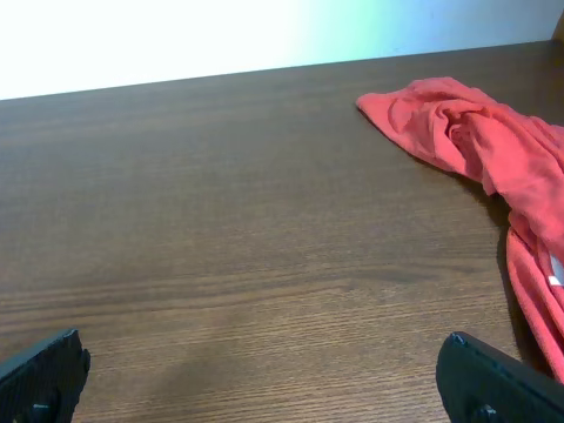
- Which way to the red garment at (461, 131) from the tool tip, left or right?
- Right, that's it.
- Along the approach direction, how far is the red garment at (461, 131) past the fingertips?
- About 304 mm, forward only.
